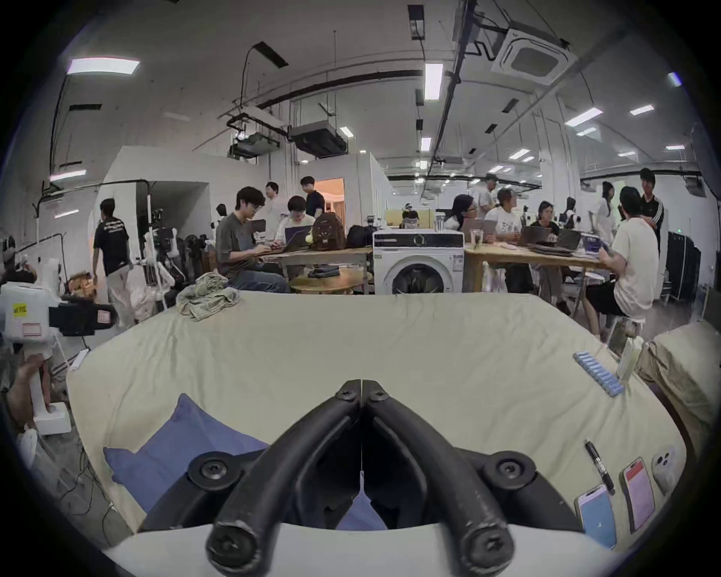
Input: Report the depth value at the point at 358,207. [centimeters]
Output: 601 cm.
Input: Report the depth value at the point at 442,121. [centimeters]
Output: 411 cm.
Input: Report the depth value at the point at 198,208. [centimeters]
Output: 400 cm.
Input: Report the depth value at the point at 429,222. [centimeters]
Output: 680 cm.
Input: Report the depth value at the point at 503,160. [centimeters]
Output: 565 cm.
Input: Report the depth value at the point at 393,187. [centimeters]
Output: 749 cm.
